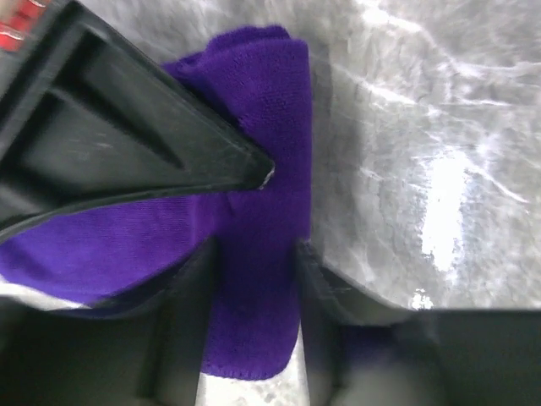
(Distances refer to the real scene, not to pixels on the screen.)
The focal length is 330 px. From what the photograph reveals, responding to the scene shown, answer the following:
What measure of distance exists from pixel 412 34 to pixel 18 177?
0.163 metres

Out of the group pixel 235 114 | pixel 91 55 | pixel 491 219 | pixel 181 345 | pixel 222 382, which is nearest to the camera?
pixel 181 345

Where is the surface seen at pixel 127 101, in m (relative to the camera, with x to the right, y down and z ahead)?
(-0.048, -0.035, 0.112)

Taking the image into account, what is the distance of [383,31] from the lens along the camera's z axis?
0.146 metres

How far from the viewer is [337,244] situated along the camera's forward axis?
0.173 m

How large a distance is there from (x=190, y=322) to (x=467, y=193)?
13.3cm

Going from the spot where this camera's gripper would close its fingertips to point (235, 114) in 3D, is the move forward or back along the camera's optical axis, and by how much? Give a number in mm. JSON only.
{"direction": "back", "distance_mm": 20}

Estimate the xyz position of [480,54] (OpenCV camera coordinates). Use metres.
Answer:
(0.089, -0.063, 0.137)

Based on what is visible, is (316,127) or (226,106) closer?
(226,106)

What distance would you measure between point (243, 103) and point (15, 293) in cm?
25.2

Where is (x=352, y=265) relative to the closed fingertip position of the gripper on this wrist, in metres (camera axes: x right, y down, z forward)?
(0.049, 0.014, 0.024)

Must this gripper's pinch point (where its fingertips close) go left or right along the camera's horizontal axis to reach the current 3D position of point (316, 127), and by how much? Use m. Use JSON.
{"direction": "right", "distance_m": 0.029}

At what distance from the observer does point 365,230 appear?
0.168m

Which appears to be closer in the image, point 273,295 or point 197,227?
point 273,295

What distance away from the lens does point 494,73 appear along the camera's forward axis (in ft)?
0.451

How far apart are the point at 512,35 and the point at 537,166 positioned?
5.5 centimetres

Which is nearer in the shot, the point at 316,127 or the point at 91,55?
the point at 91,55

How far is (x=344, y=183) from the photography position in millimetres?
165

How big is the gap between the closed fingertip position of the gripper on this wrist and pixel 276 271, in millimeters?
17

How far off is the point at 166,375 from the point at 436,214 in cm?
13.6

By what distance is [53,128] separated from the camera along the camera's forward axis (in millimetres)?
109

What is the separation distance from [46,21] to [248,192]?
84mm

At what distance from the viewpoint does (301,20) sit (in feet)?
0.507

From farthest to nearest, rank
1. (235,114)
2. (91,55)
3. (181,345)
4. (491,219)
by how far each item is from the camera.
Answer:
(491,219) → (235,114) → (91,55) → (181,345)

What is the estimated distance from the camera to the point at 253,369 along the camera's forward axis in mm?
140

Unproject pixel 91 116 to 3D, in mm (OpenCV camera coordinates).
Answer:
(-59, -30, 110)

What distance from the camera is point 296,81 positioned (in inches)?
5.12
